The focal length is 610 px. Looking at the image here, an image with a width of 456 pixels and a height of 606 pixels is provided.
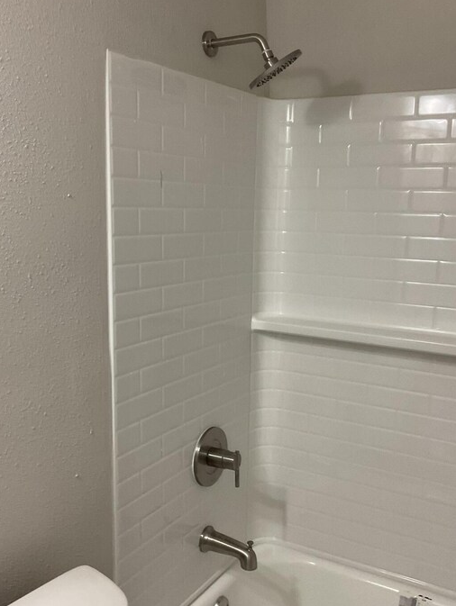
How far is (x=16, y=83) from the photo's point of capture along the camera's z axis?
1016 mm

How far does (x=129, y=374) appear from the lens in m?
1.33

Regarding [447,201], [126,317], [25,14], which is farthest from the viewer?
[447,201]

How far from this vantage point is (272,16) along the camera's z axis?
1753 mm

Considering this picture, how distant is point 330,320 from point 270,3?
0.91 meters

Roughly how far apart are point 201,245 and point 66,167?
480 mm

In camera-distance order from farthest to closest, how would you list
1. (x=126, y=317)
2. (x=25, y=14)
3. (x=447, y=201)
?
(x=447, y=201)
(x=126, y=317)
(x=25, y=14)

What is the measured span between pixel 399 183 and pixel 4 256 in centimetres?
104

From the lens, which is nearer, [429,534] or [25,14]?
[25,14]

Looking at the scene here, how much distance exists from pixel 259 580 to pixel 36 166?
136cm

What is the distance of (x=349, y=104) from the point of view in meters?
1.66

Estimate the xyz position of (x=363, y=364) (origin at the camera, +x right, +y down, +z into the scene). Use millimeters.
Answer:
(377, 170, 1696)

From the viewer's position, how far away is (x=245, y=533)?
1.90m

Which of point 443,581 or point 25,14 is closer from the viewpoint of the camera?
point 25,14

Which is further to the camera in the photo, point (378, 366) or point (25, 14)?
point (378, 366)

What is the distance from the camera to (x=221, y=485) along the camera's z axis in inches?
68.1

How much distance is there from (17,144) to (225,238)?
0.71 m

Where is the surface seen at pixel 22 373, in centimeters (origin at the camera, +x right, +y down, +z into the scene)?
(-36, 12, 108)

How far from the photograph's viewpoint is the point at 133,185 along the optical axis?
1.29 m

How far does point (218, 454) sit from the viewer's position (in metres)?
1.60

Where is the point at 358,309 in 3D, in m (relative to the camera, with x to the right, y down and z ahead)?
(0.37, 0.02, 1.72)

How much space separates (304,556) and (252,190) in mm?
1103

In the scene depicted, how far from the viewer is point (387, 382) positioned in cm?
167
